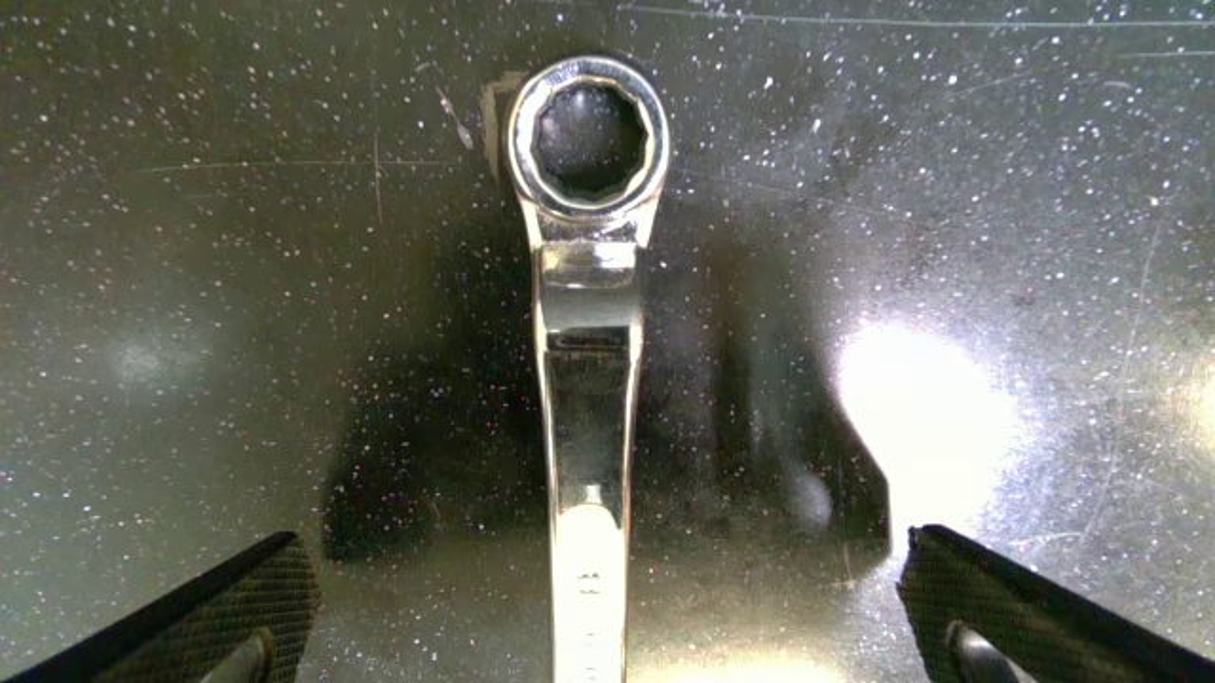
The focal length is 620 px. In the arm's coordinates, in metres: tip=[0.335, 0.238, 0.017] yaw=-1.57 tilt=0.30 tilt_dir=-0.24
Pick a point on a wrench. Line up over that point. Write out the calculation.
Wrench: pixel (583, 380)
Spot straight below the gripper: (595, 570)
Gap right in the picture ≈ -0.002 m
Gap up in the picture ≈ 0.031 m
Picture right, in the arm's axes = (cos(yaw), sin(yaw)) = (cos(-1.57), sin(-1.57)) = (0.001, -1.000)
Picture up, in the arm's axes = (-sin(yaw), cos(yaw)) = (1.000, 0.001)
Move = gap right · picture right + gap up · picture up = -0.002 · (0.001, -1.000) + 0.031 · (1.000, 0.001) = (0.031, 0.002) m
Target = tip + move = (0.335, 0.238) + (0.031, 0.002) = (0.366, 0.240) m
Distance to move = √(0.031² + 0.002²) = 0.031 m
Lined up before moving (within 0.02 m)? 0.031 ≥ 0.02, so no
